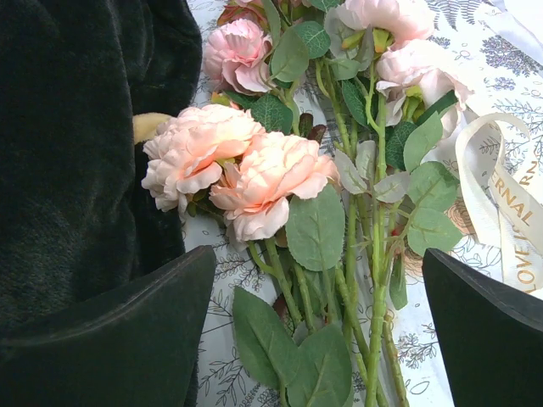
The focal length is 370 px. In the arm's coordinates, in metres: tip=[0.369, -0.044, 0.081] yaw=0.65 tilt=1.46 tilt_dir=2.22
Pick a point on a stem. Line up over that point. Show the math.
Stem: pixel (293, 309)
Going straight down, the gripper lands at: (319, 296)
Error right in the image ≈ -0.013 m
Error up in the image ≈ -0.006 m
Image right, in the arm's axes = (cos(yaw), sin(yaw)) = (cos(0.65), sin(0.65)) = (0.796, 0.605)
Image up, in the arm's axes = (-sin(yaw), cos(yaw)) = (-0.605, 0.796)
Move = error right × image right + error up × image up = -0.013 × (0.796, 0.605) + (-0.006) × (-0.605, 0.796) = (-0.007, -0.013) m
Target = tip + move = (0.369, -0.044) + (-0.007, -0.013) = (0.362, -0.057) m
Distance to move = √((-0.007)² + (-0.013)²) = 0.015 m
Lined up before moving (within 0.02 m)? 0.015 < 0.02, so yes
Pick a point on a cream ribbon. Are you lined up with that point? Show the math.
Cream ribbon: pixel (530, 232)
Going straight down, the gripper lands at: (319, 296)
Error right in the image ≈ 0.134 m
Error up in the image ≈ 0.047 m
Image right, in the arm's axes = (cos(yaw), sin(yaw)) = (cos(0.65), sin(0.65)) = (0.796, 0.605)
Image up, in the arm's axes = (-sin(yaw), cos(yaw)) = (-0.605, 0.796)
Move = error right × image right + error up × image up = 0.134 × (0.796, 0.605) + 0.047 × (-0.605, 0.796) = (0.078, 0.118) m
Target = tip + move = (0.369, -0.044) + (0.078, 0.118) = (0.447, 0.074) m
Distance to move = √(0.078² + 0.118²) = 0.141 m
Lined up (within 0.02 m)? 0.141 ≥ 0.02, so no
